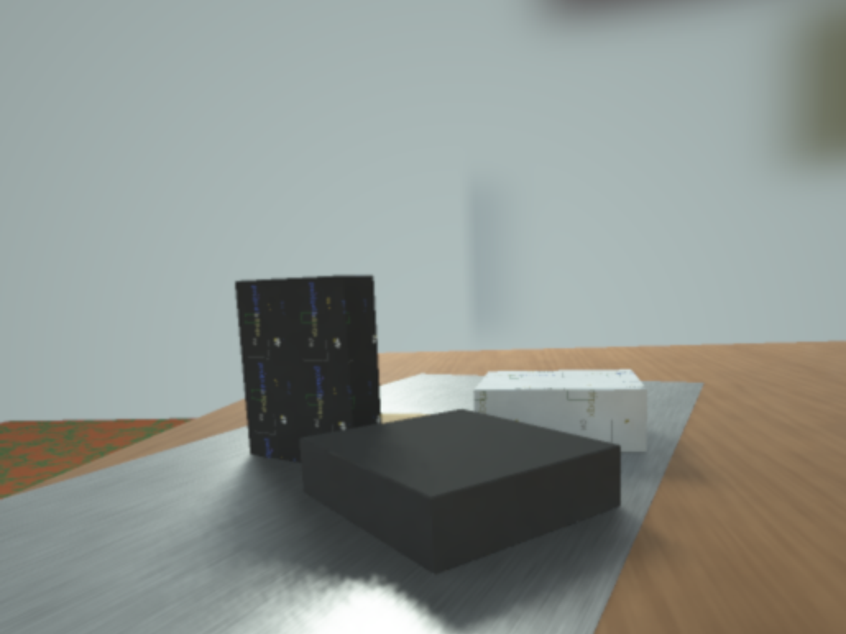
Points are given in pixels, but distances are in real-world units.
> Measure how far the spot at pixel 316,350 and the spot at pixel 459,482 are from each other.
17.1 cm
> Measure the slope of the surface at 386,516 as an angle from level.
90°
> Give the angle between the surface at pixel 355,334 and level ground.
90°
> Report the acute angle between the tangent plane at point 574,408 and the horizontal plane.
90°
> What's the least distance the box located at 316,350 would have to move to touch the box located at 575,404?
6.3 cm
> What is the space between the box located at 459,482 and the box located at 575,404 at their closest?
1.1 cm
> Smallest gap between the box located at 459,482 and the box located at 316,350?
1.5 cm
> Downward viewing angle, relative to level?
3°
